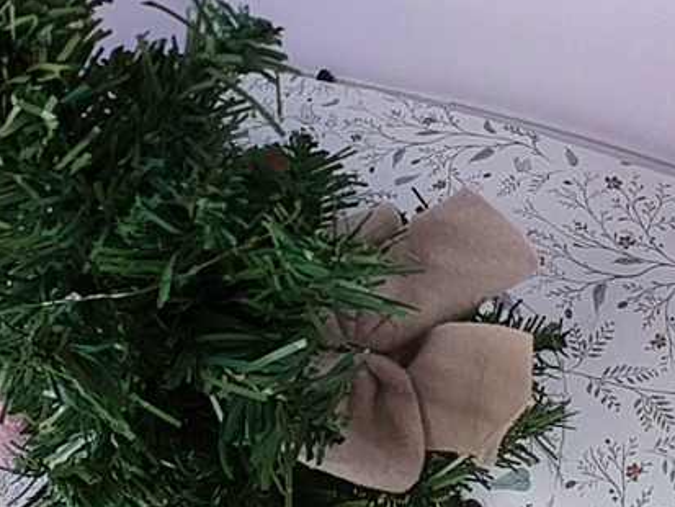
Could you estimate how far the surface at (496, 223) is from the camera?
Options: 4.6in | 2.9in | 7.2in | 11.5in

7.2in

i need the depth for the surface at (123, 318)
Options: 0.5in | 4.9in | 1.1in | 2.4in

4.9in

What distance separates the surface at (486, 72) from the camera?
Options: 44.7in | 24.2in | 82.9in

24.2in

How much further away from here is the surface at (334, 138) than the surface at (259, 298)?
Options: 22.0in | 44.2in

22.0in

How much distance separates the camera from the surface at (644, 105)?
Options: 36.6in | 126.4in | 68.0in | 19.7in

19.7in

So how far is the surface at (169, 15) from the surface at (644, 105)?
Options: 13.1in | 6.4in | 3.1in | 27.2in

27.2in

